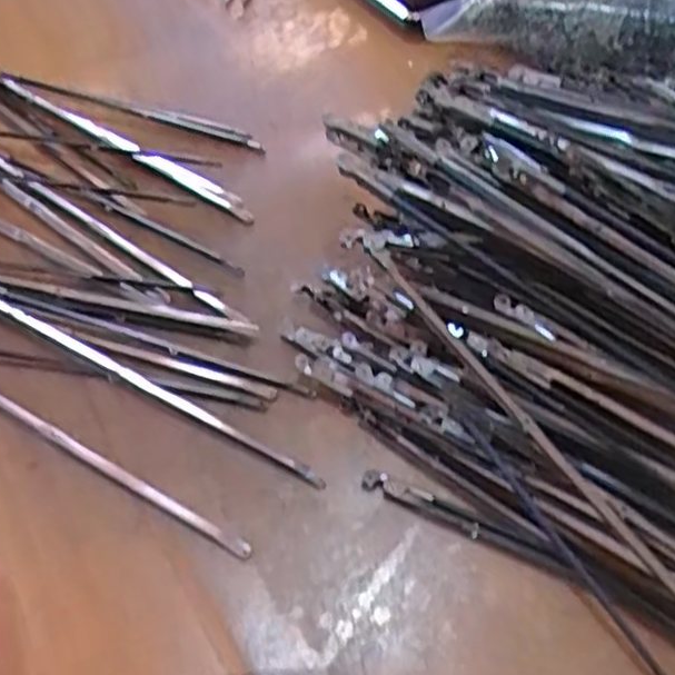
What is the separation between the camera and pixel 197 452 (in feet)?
1.02

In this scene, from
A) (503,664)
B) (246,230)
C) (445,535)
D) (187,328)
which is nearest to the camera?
(503,664)

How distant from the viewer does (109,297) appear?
1.165ft

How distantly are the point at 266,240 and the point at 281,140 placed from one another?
0.252 ft

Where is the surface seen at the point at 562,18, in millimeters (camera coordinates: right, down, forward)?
(118, -167, 405)

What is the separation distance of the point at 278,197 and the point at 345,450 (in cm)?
14.7

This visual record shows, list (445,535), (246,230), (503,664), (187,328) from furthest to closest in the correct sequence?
(246,230) > (187,328) > (445,535) > (503,664)

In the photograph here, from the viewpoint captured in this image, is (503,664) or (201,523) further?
(201,523)

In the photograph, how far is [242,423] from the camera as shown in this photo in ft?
1.05

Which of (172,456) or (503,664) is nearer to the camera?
(503,664)

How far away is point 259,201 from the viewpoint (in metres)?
0.40

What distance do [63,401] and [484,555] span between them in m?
0.18

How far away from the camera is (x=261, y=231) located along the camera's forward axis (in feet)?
1.26

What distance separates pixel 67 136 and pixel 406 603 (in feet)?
0.96

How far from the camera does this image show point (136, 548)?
0.29 m

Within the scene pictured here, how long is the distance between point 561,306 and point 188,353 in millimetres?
156

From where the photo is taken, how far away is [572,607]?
273mm

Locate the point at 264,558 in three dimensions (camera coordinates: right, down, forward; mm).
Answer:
(-26, 80, 288)

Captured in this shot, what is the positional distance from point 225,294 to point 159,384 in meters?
0.05

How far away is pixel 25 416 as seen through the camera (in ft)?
1.07

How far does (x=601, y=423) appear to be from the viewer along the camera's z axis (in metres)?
0.29

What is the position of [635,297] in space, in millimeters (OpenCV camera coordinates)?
(108, -15, 283)

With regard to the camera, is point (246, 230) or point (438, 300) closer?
point (438, 300)
